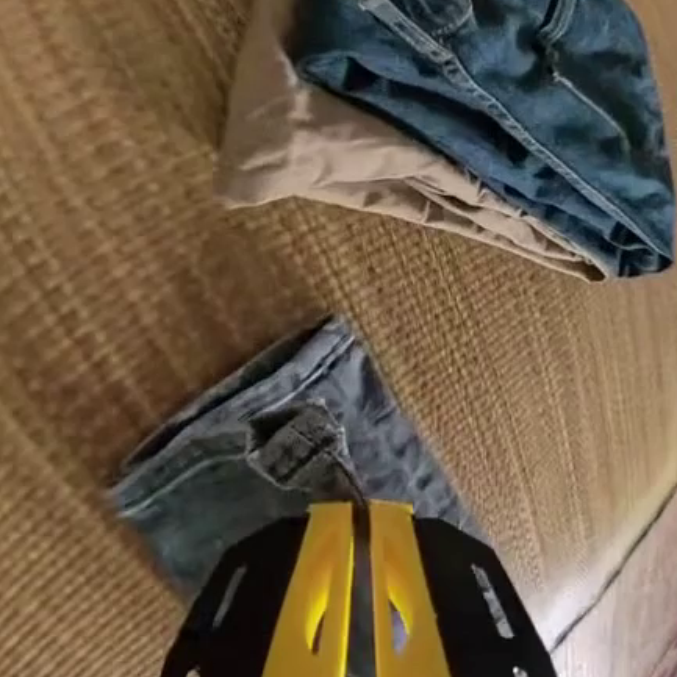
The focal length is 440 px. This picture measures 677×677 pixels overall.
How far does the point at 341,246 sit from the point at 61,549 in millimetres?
281

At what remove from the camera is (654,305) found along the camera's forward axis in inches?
22.65

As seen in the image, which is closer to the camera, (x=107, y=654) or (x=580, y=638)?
(x=107, y=654)

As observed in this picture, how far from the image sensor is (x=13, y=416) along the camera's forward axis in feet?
0.74

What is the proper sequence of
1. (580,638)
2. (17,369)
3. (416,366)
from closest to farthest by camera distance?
1. (17,369)
2. (416,366)
3. (580,638)

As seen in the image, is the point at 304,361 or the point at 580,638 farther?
the point at 580,638

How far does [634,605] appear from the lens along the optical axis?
0.74m

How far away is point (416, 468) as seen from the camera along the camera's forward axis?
0.35 m

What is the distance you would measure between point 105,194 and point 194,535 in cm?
22.5

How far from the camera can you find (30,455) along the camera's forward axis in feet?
0.75

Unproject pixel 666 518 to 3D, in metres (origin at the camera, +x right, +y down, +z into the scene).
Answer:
(0.713, 0.329, 0.734)

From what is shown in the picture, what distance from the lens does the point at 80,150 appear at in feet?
0.80

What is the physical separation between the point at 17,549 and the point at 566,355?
0.53m

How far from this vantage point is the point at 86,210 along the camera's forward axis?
0.25m

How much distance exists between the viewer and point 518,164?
332mm

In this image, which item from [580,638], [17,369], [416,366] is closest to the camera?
[17,369]

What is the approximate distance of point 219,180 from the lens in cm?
27.5

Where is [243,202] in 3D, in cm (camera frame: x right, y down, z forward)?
(-5.7, -8.4, 26.9)

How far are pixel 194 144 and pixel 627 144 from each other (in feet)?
1.11

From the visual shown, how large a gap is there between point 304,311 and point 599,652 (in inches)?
37.91

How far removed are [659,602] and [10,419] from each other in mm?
1405

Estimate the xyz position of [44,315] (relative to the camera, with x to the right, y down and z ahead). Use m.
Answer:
(-0.172, -0.026, 0.237)

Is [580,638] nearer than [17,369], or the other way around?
[17,369]
